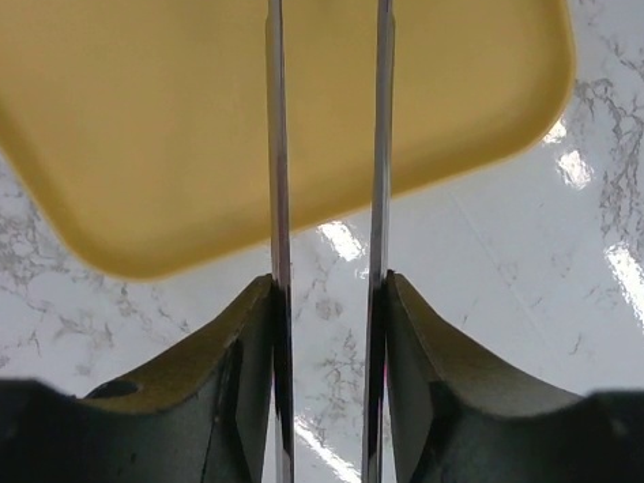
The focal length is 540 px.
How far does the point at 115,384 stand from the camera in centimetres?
7.9

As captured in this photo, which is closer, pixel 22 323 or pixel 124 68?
pixel 124 68

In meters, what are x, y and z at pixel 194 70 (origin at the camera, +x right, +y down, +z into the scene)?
(-0.050, -0.067, 0.206)

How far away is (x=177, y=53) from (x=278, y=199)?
0.230ft

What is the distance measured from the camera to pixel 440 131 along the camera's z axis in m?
0.216

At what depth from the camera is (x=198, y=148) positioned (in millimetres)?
221

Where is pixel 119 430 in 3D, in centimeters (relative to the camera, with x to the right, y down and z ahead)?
(-1.7, 1.6, 4.5)

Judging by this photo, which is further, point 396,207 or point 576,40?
point 396,207

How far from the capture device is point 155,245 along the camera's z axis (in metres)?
0.243

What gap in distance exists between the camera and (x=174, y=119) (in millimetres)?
216

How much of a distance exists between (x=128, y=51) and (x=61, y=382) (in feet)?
0.599

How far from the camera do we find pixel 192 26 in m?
0.199

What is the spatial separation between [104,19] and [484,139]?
0.155 metres

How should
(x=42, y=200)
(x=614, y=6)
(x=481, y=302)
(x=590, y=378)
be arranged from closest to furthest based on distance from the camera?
(x=614, y=6), (x=42, y=200), (x=481, y=302), (x=590, y=378)

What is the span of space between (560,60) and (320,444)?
9.14 inches

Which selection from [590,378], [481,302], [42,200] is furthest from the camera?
[590,378]

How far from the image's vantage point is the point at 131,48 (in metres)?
0.203

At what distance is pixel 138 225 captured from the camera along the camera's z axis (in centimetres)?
23.8

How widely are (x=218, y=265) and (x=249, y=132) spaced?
0.224 ft

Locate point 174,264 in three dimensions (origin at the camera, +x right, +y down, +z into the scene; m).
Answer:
(-0.066, 0.010, 0.241)

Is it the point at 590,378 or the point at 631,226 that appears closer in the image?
the point at 631,226

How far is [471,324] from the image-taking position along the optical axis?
26.5 centimetres
